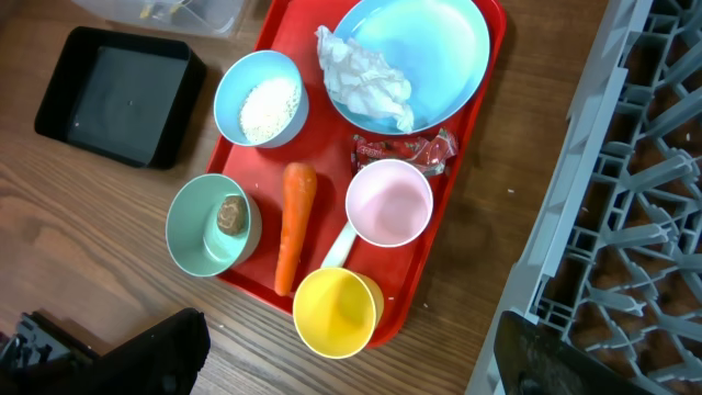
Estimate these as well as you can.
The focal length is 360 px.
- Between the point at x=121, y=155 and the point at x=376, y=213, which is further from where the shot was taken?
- Probably the point at x=121, y=155.
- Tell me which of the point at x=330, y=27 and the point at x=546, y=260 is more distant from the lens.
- Farther: the point at x=330, y=27
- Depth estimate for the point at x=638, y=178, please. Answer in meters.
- Its depth is about 0.298 metres.
